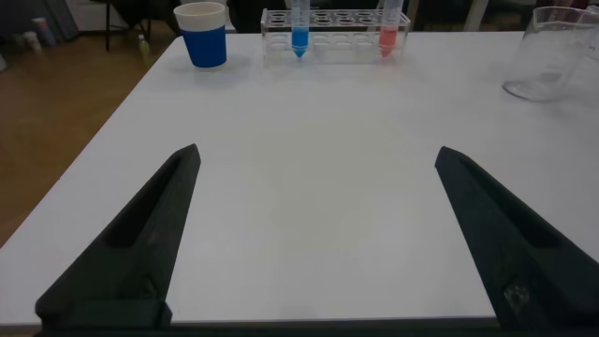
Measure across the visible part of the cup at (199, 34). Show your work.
Real size: about 6.4 cm
Edges: (182, 35), (224, 34)
Size in the image = sqrt((224 - 182)^2 + (35 - 34)^2) = 42 px
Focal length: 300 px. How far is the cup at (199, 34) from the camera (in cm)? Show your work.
Distance = focal length * real size / size in the image = 300 * 6.4 / 42 = 45.7 cm
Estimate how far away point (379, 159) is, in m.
0.334
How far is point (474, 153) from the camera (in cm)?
34.2
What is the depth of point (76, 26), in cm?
265.9
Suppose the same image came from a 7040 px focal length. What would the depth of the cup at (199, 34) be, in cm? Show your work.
Distance = focal length * real size / size in the image = 7040 * 6.4 / 42 = 1072.8 cm
